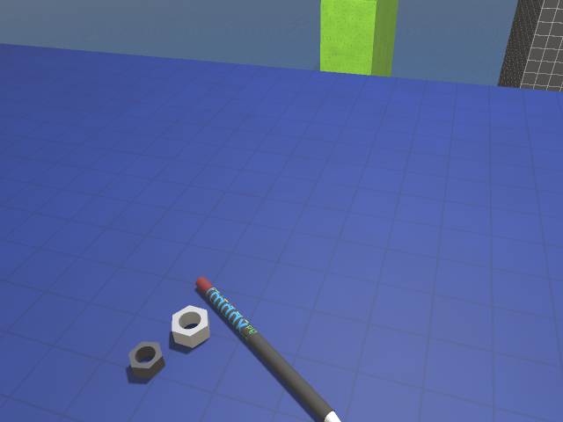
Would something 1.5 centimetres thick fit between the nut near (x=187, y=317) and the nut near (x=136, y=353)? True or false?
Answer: false
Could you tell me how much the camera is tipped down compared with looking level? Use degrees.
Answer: 37
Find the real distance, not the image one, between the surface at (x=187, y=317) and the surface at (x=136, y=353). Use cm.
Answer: 3.4
